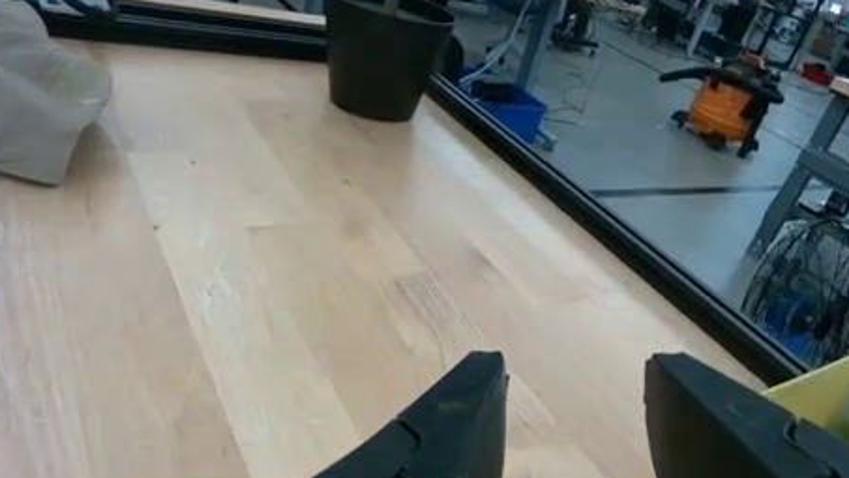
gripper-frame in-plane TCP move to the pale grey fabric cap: left: 11 in, then up: 1 in
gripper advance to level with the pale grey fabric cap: 9 in
